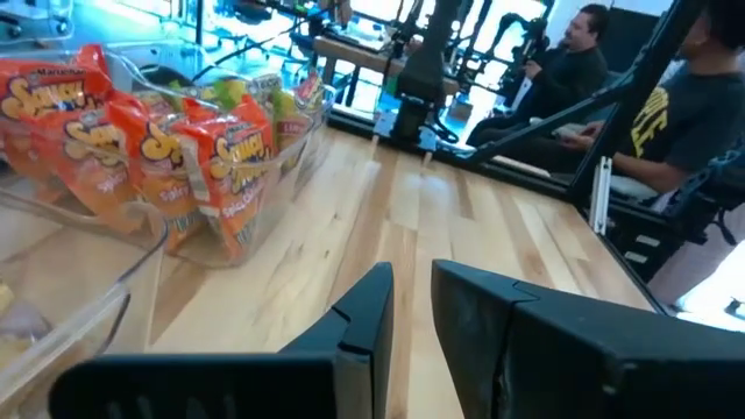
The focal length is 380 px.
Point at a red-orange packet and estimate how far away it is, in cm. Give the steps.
Location: (158, 176)
Opposite edges: (145, 112), (188, 236)
Size in the image = √((188 - 145)² + (236 - 112)²) = 131 px
Physical size ≈ 11.0 cm
Distance from the camera = focal length × physical size / size in the image = 380 × 11.0 / 131 = 31.9 cm
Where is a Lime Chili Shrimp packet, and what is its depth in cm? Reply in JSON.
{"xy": [228, 150], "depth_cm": 31.6}
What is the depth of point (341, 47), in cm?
208.3
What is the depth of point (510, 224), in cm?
59.1
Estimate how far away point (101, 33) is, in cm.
299.3
